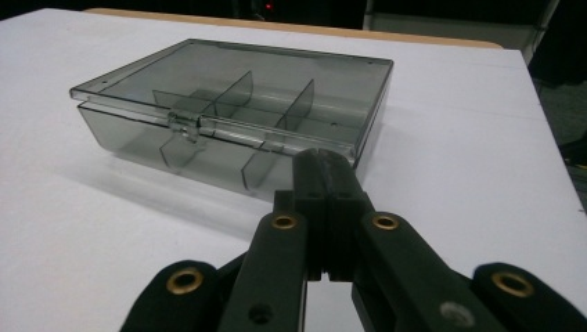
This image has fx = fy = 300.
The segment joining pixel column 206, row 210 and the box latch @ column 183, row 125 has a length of 5.4 cm.
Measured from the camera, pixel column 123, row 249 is 16.2 cm away.
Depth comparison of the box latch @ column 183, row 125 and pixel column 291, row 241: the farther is the box latch @ column 183, row 125.
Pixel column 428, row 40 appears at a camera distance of 42.5 cm.
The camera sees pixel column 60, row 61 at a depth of 37.3 cm.
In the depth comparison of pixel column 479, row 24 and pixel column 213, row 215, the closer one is pixel column 213, row 215.
